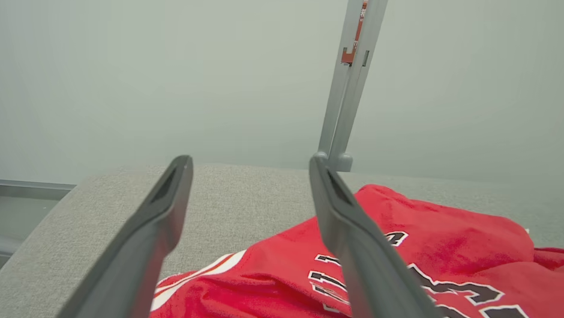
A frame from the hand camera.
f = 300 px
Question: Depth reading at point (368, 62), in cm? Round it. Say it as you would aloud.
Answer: sixty-eight centimetres

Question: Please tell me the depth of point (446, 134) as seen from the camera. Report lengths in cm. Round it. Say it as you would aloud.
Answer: seventy-eight centimetres

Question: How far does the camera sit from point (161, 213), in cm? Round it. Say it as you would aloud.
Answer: eight centimetres

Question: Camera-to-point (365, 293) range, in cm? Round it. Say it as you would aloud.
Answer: seven centimetres

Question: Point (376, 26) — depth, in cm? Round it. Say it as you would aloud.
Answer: sixty-four centimetres

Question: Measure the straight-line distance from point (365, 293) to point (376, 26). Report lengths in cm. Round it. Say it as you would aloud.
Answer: sixty-seven centimetres

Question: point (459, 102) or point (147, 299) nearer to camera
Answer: point (147, 299)

